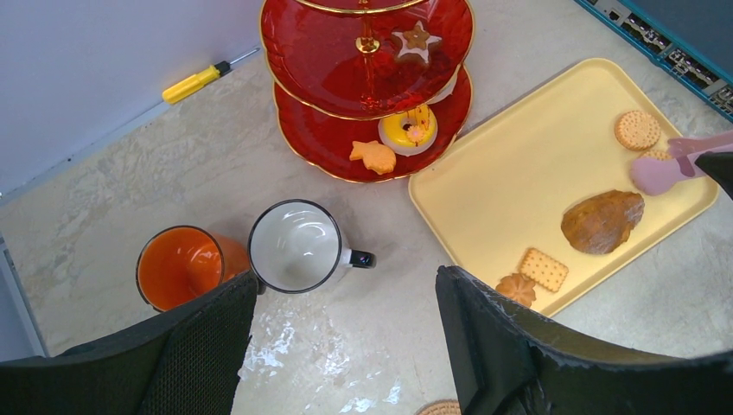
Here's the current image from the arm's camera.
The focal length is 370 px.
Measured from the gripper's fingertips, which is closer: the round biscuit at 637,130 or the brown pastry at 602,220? brown pastry
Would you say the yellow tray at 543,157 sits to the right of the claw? yes
